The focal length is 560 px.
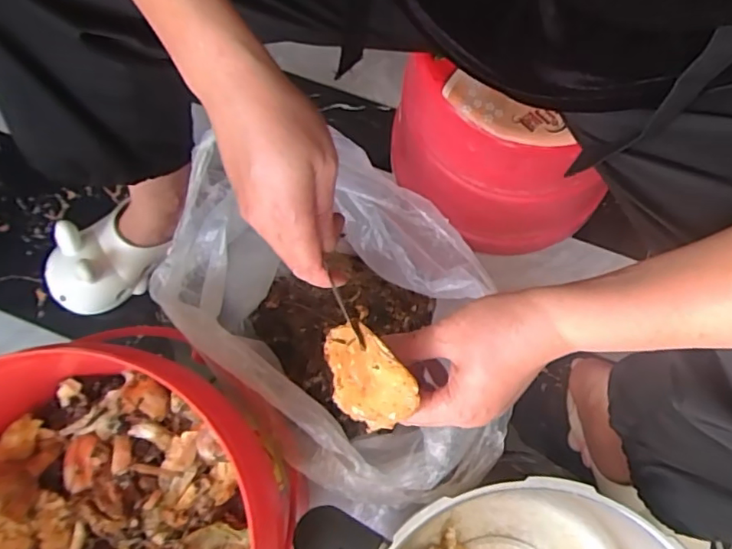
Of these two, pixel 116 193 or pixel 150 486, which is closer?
pixel 150 486

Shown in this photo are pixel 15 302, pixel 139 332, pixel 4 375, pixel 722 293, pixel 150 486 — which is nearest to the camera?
pixel 722 293

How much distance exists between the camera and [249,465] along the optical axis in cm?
42.7

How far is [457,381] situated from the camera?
0.341 metres

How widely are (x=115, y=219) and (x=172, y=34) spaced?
0.474 metres

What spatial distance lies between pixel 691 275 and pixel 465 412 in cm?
14.7

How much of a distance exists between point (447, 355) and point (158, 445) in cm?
32.3

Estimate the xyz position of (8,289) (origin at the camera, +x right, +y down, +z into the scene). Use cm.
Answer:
(-47.9, 2.2, 77.7)

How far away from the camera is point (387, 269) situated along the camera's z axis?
25.04 inches

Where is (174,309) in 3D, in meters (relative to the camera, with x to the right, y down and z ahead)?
(-0.189, 0.035, 0.564)

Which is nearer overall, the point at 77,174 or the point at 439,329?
the point at 439,329

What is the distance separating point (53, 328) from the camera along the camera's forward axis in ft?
2.620

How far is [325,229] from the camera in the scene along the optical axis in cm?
37.0

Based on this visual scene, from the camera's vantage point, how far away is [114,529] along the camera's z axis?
1.616 feet

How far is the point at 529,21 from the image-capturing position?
0.333m

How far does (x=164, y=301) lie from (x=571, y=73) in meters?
0.410

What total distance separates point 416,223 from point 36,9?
37.9 centimetres

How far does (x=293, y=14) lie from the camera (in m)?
0.431

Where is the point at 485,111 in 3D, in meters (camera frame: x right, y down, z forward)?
(0.115, -0.155, 0.542)

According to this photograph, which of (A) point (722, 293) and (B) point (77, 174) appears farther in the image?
(B) point (77, 174)

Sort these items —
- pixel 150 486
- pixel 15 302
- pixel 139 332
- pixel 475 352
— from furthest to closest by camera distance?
pixel 15 302, pixel 139 332, pixel 150 486, pixel 475 352

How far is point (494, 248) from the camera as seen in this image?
29.33 inches

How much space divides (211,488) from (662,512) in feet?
1.377
